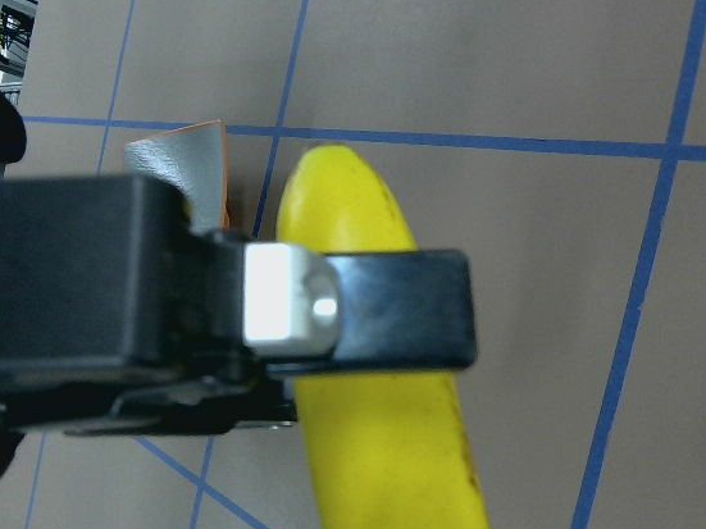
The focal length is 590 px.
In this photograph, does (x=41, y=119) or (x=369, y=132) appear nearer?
(x=369, y=132)

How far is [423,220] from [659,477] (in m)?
0.26

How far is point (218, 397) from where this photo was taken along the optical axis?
0.484 feet

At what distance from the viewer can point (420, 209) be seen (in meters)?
0.51

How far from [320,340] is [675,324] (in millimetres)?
336

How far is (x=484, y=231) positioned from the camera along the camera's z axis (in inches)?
18.29

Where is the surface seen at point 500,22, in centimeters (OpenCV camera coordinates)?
(11.9, -19.6, 47.9)

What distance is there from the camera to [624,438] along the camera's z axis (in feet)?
1.23

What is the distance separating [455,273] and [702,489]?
1.087ft

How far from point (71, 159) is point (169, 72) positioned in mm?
294

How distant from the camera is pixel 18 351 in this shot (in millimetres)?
86

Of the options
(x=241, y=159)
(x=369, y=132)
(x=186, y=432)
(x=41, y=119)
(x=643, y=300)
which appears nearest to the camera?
(x=186, y=432)

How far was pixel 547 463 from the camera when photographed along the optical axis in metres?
0.41

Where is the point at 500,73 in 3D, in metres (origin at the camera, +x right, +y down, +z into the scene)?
(0.118, -0.153, 0.473)

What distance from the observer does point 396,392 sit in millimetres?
134

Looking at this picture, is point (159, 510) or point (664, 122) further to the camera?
point (159, 510)

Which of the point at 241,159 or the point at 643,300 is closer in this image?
the point at 643,300

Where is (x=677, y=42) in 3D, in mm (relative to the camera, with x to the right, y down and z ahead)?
(214, -147, 387)

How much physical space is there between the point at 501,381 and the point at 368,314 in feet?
1.17

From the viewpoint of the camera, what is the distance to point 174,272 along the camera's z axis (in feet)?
0.31

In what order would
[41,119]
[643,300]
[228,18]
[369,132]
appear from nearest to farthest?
[643,300]
[369,132]
[228,18]
[41,119]

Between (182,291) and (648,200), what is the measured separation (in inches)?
14.55

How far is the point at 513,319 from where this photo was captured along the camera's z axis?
439 mm
